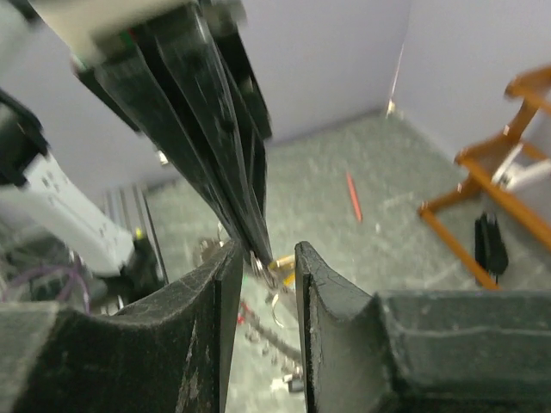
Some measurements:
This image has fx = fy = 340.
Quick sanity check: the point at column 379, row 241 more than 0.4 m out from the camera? Yes
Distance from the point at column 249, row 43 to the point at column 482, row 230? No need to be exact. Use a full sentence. The segment joining the point at column 482, row 230 and the point at column 249, row 43 has a length of 0.60 m.
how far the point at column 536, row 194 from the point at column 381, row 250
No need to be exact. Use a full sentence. The vector from the point at column 536, row 194 to the point at column 381, row 250 has a length of 0.31 m.
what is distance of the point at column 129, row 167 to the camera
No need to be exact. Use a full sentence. From the lens, the point at column 129, row 167 is about 0.79 m away.
